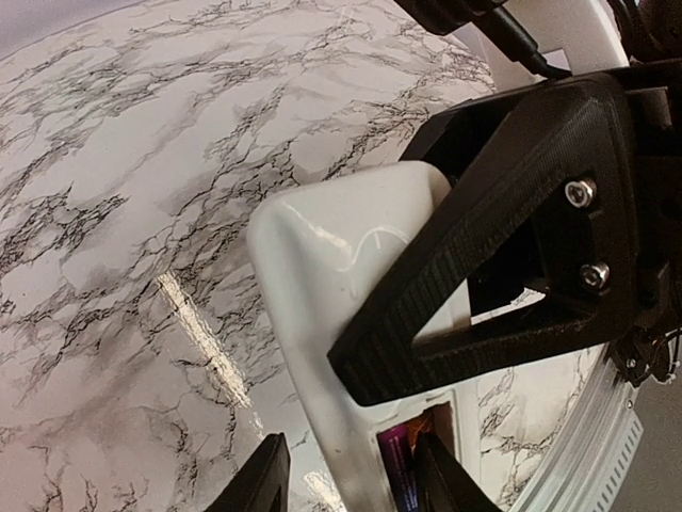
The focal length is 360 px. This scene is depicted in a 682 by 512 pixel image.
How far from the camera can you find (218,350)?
220mm

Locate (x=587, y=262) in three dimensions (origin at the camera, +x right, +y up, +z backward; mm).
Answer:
(56, 0, -71)

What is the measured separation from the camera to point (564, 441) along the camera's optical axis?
0.261 metres

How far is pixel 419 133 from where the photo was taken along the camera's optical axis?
10.8cm

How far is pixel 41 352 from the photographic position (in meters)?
0.178

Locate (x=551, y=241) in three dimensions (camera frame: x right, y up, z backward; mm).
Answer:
(49, 5, -77)

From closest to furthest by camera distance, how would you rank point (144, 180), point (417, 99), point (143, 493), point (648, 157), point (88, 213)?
point (648, 157), point (143, 493), point (88, 213), point (144, 180), point (417, 99)

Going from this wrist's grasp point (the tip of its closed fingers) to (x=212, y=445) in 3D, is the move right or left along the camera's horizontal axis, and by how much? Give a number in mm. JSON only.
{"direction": "left", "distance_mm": 85}

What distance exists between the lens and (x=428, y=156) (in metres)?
0.096

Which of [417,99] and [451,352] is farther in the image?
[417,99]

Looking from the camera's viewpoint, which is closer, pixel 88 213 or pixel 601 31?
pixel 601 31

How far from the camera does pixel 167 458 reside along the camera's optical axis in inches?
7.15

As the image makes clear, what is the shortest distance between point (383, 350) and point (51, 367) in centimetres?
23.8

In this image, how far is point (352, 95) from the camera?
1.179ft

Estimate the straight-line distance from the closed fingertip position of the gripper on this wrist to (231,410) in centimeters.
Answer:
14.1

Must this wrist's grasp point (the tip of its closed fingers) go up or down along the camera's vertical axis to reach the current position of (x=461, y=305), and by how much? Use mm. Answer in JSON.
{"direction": "up", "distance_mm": 43}

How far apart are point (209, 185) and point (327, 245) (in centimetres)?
23.1

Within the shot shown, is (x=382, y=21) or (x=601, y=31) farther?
(x=382, y=21)

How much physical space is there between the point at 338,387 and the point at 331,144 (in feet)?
0.916

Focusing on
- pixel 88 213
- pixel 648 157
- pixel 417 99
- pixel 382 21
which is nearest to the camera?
pixel 648 157

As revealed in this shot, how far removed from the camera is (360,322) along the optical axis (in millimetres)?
69

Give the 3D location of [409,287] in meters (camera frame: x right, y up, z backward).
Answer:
(0.011, -0.004, -0.065)

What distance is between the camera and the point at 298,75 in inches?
13.83

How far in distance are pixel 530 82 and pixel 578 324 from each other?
0.075 m

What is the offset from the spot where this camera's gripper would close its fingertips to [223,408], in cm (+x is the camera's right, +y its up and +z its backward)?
(-8.0, -3.8, -11.3)

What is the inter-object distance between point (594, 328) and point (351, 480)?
7.5cm

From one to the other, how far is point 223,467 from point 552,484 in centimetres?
27.1
